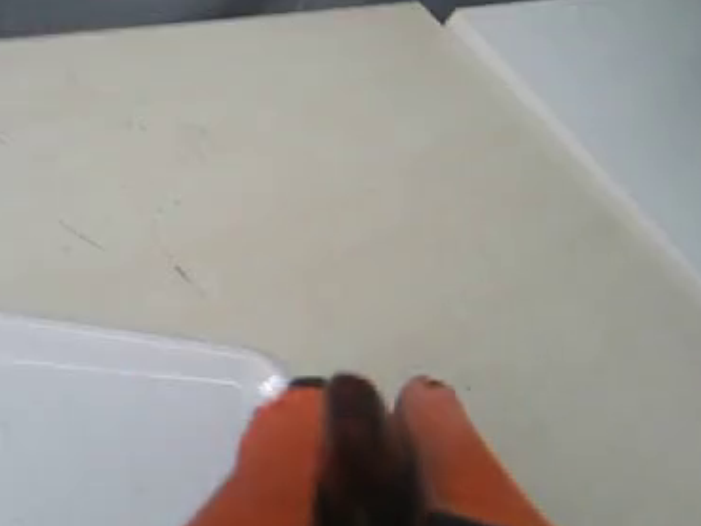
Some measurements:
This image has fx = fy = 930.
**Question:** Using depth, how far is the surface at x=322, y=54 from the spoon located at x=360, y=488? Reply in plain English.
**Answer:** It comes to 24.5 inches.

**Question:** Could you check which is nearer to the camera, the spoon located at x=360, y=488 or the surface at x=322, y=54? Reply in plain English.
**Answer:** The spoon located at x=360, y=488.

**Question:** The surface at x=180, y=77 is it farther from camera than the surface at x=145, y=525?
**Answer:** Yes

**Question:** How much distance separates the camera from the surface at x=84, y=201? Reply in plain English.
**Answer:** Somewhere near 18.8 inches.

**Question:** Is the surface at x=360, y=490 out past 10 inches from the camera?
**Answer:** No

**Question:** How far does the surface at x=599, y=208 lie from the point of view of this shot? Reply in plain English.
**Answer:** Looks like 30.5 inches.

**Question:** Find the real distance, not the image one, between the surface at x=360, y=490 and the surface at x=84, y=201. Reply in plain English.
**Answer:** It comes to 16.0 inches.

